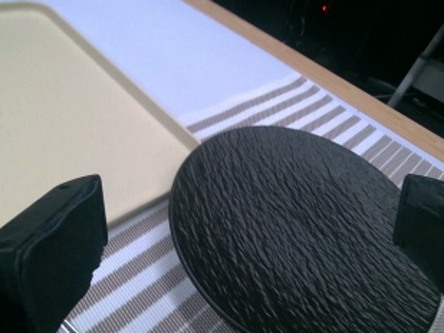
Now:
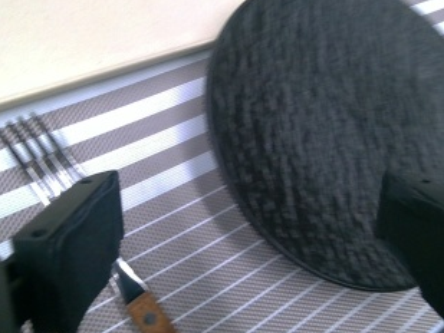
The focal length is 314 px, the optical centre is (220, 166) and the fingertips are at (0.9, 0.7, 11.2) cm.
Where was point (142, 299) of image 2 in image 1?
out of view
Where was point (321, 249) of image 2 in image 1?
out of view
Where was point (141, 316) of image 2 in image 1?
out of view
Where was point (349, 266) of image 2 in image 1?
out of view
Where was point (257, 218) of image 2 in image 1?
[242, 324]
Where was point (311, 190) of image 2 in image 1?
[283, 286]
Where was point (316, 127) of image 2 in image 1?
[269, 233]
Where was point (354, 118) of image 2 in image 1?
[298, 219]
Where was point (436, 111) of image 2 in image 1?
[358, 196]
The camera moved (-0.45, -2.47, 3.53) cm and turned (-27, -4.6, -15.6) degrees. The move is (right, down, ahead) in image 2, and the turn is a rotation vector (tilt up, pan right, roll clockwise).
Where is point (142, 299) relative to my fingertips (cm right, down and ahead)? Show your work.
Same point in image 1: out of view, so can't triangulate
Depth: about 15.3 cm
Right of the camera = (x - centre x) * depth / focal length = (142 - 220) * 15.3 / 314 = -3.8 cm
Down from the camera = (y - centre y) * depth / focal length = (299 - 166) * 15.3 / 314 = 6.5 cm
Offset = (right, down, depth) - fingertips = (-3.8, 6.5, 15.3) - (0.9, 0.7, 11.2) = (-4.7, 5.8, 4.1) cm
Would the fingertips close on that exact spot? no
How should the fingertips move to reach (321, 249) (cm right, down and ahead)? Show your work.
Same point in image 1: out of view, so can't triangulate
Depth: about 17.2 cm
Right of the camera = (x - centre x) * depth / focal length = (321 - 220) * 17.2 / 314 = 5.5 cm
Down from the camera = (y - centre y) * depth / focal length = (249 - 166) * 17.2 / 314 = 4.5 cm
Offset = (right, down, depth) - fingertips = (5.5, 4.5, 17.2) - (0.9, 0.7, 11.2) = (4.6, 3.8, 6.0) cm
Would the fingertips close on that exact spot? no
